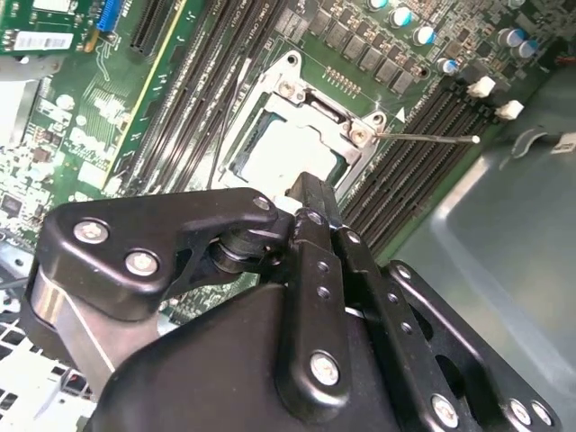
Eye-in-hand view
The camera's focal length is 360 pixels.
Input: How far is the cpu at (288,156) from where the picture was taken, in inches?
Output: 7.9
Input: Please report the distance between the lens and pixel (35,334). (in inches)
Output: 3.0
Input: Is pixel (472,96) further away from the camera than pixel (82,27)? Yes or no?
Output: Yes.
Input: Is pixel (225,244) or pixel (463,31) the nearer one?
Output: pixel (225,244)
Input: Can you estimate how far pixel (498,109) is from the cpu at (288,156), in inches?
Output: 4.4
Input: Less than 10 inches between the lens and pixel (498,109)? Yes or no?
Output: Yes.
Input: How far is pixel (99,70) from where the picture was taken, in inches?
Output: 7.4
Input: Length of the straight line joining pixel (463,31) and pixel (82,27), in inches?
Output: 7.2
